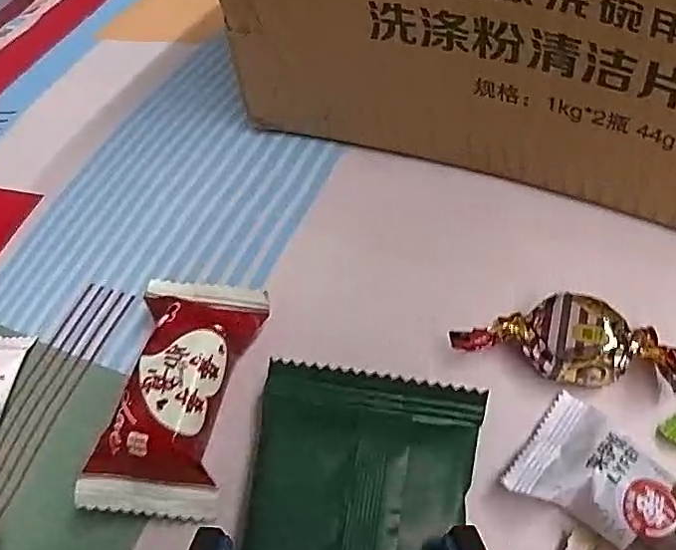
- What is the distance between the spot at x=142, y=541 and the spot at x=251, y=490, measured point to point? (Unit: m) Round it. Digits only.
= 0.03
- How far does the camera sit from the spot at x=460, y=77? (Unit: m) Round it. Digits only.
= 0.17
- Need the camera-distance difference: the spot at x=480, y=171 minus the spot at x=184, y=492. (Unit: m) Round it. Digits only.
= 0.06
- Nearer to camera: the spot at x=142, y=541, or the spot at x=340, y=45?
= spot at x=142, y=541
